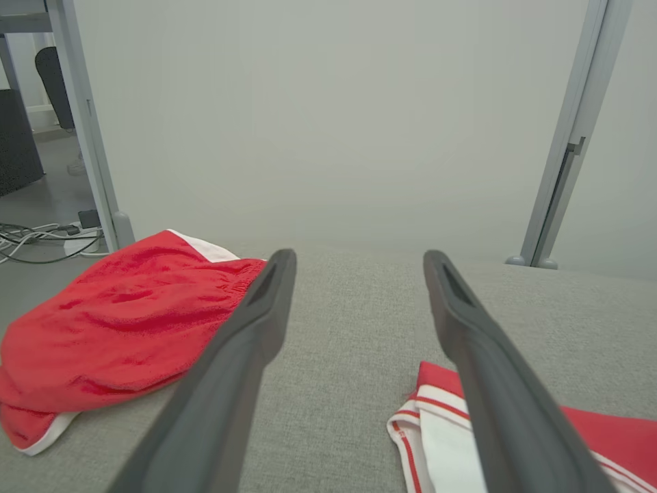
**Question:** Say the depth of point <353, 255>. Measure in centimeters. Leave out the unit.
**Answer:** 44.2

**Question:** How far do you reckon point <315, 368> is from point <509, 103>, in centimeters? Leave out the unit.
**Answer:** 57.3

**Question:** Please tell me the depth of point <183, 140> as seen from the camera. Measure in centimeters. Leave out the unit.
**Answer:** 76.2

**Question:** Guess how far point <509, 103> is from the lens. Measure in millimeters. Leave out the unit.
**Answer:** 562

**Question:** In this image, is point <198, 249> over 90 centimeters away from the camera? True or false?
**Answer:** False.

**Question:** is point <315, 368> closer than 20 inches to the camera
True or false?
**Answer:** True.

